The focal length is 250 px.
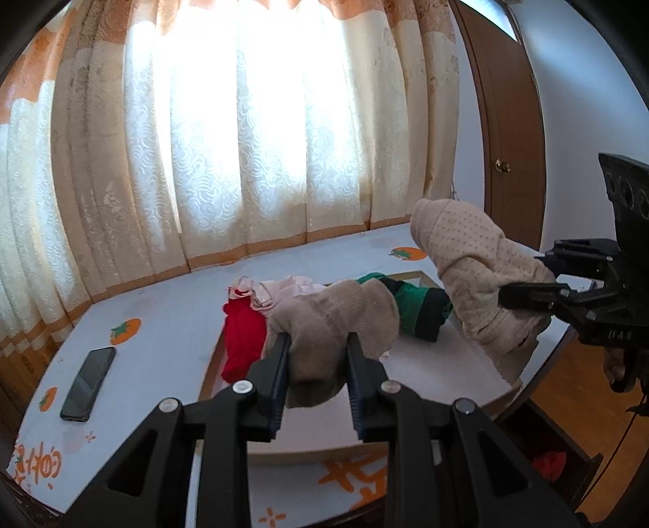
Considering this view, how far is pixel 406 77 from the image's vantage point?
20.45 inches

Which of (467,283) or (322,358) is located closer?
(322,358)

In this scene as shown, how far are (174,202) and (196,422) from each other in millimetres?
569

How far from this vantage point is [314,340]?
99 millimetres

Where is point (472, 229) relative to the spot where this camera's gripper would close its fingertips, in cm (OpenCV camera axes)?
(10.4, -6.6, 1.1)

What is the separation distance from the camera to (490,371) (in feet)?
0.70

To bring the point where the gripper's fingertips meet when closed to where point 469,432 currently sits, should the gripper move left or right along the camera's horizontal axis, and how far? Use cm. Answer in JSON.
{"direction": "right", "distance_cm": 4.3}

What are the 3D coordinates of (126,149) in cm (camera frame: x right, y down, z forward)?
(-43.2, -28.8, 38.0)

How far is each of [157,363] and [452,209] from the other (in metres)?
0.40

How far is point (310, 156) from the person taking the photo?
561mm

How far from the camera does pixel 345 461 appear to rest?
6.48 inches

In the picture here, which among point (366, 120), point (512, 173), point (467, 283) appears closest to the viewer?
point (467, 283)

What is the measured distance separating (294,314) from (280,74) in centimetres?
59.3

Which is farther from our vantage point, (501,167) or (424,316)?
(501,167)

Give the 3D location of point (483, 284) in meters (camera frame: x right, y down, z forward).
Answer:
(0.103, 0.005, 0.130)

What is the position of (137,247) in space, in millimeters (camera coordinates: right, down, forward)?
(-452, -73, 502)

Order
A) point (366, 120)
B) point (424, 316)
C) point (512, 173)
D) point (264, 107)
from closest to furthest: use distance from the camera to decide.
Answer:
point (424, 316), point (264, 107), point (366, 120), point (512, 173)

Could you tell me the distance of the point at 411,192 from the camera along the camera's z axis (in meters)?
0.70

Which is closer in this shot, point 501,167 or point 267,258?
point 267,258

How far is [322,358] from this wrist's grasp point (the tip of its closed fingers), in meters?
0.03

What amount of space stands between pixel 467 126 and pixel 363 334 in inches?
41.48

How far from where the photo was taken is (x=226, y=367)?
221 mm

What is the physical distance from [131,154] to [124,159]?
2.4 centimetres

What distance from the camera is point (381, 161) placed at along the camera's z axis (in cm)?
62.1

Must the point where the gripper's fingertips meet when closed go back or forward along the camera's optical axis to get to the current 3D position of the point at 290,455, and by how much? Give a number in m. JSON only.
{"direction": "forward", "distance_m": 0.025}

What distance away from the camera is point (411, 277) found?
38.5 centimetres

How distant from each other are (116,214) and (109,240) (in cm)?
7.3
